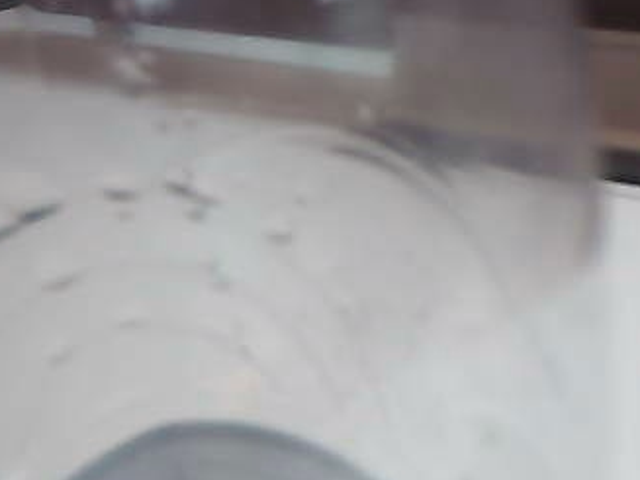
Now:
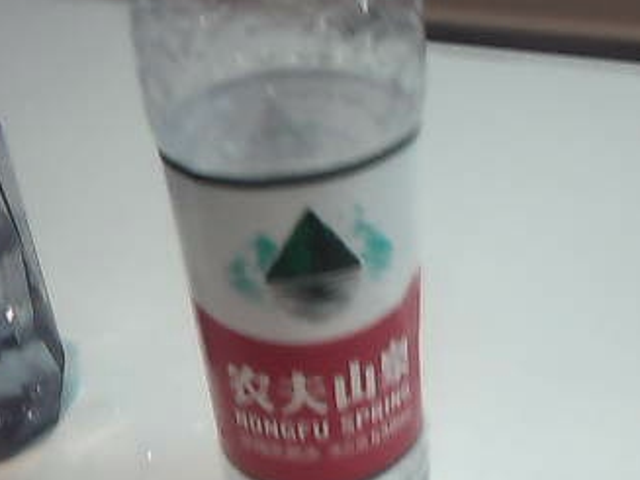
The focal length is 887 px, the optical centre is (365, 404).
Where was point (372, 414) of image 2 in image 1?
out of view
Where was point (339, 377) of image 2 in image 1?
out of view
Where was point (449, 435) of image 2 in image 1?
out of view
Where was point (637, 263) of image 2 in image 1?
out of view
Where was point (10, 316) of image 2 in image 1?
out of view
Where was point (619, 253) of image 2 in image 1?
out of view
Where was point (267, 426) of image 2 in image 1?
out of view
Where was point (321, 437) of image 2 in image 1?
out of view
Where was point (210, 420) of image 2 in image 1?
out of view
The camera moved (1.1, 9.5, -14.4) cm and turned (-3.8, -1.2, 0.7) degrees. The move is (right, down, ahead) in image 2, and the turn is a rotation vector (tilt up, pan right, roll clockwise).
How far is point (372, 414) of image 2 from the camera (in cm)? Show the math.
Same point in image 1: out of view, so can't triangulate
Estimated depth: about 21.7 cm
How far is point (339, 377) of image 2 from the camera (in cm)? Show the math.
Same point in image 1: out of view, so can't triangulate
Estimated depth: about 20.4 cm
